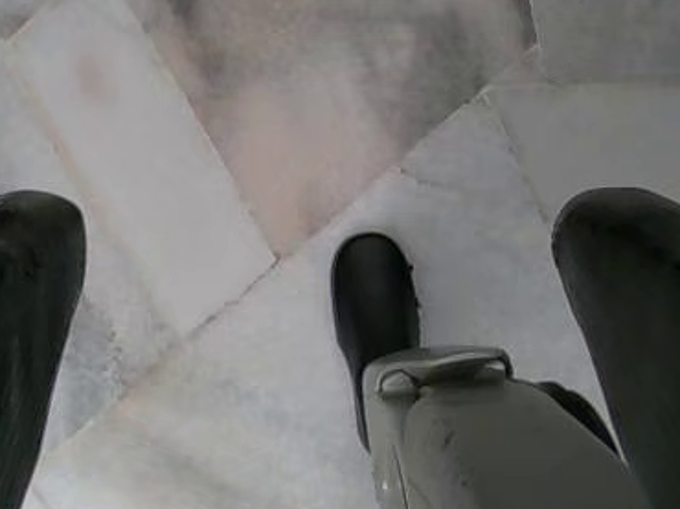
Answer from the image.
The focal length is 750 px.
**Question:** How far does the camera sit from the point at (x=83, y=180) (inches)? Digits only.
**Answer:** 25.1

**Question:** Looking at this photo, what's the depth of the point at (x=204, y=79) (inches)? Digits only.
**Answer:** 24.9

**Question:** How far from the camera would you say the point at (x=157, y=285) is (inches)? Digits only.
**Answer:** 25.5

